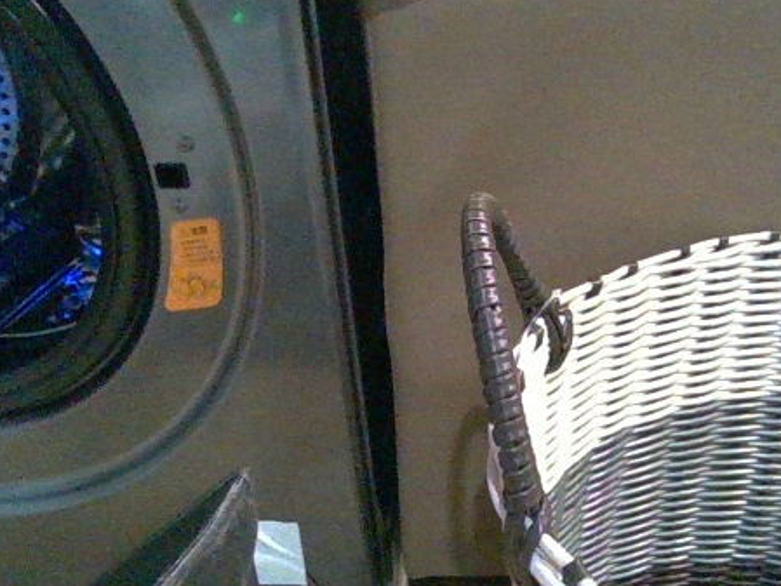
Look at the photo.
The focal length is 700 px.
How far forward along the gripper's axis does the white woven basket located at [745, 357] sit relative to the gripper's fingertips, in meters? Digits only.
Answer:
0.311
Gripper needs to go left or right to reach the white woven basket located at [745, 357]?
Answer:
right
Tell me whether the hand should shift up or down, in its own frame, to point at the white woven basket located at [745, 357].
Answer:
down
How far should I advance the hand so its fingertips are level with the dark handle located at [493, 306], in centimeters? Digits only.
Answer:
11.4
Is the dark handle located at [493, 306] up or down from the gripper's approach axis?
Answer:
down
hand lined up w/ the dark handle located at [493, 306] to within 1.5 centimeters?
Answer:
No.
